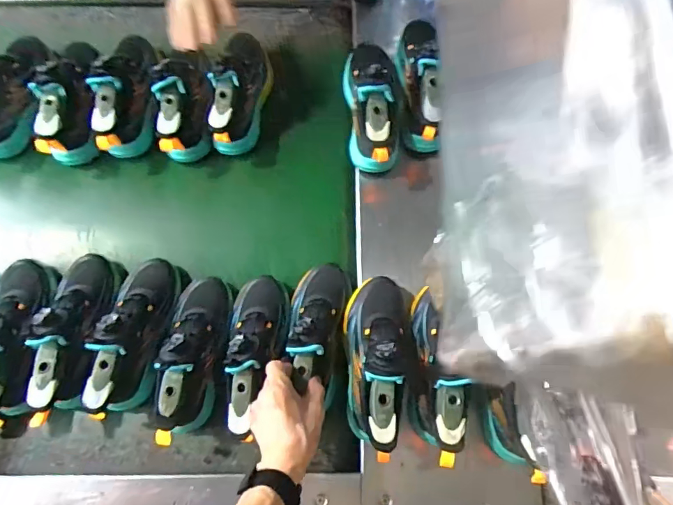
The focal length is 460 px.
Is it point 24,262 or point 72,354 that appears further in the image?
point 24,262

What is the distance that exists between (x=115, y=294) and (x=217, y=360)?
0.630ft

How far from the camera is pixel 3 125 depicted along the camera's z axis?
2.612 feet

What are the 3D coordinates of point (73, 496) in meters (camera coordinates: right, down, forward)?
(-0.353, 0.327, 0.621)

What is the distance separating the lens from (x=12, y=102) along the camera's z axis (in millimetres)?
776

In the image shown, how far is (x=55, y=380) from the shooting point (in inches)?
23.99

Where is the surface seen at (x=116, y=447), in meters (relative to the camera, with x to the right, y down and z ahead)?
(-0.315, 0.279, 0.661)

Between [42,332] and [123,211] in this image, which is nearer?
[42,332]

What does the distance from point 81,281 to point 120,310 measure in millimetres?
113

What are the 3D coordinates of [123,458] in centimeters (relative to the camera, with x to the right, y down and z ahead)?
(-30.7, 29.6, 66.4)

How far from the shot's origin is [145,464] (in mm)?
662

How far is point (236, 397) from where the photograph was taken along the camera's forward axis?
57.9 centimetres

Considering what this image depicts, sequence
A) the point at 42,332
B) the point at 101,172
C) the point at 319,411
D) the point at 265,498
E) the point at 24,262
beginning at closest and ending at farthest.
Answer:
the point at 265,498 < the point at 319,411 < the point at 42,332 < the point at 24,262 < the point at 101,172

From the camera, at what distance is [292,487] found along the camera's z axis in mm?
478

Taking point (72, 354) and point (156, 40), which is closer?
point (72, 354)

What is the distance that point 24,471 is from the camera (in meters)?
0.629

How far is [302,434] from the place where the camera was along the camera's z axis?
1.672ft

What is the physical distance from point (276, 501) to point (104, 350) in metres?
0.300

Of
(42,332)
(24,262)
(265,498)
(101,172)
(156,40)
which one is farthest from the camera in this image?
(156,40)

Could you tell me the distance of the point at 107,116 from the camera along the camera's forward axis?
0.724 meters

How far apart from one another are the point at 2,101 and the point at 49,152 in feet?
0.509

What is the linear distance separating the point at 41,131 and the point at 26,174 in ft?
0.409

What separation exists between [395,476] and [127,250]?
1.752 ft
